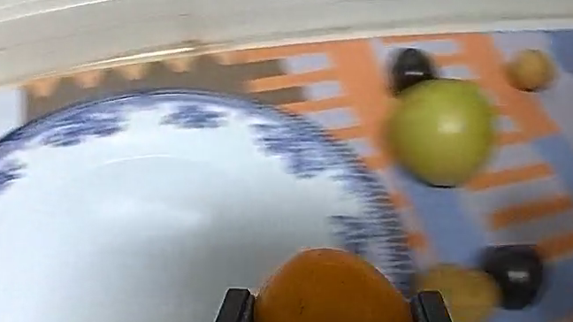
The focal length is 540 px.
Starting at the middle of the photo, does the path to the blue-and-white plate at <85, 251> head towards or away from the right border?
Away from.
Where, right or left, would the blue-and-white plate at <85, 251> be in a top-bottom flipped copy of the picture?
Left.
